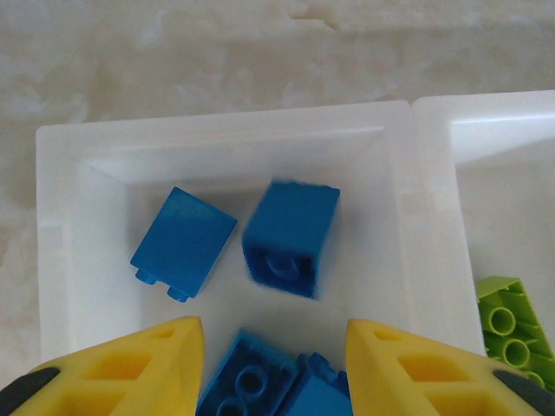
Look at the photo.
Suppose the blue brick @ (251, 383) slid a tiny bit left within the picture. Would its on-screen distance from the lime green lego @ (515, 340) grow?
yes

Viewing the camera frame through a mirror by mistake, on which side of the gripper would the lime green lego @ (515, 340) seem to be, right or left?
left

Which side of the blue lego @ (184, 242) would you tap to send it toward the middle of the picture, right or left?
left

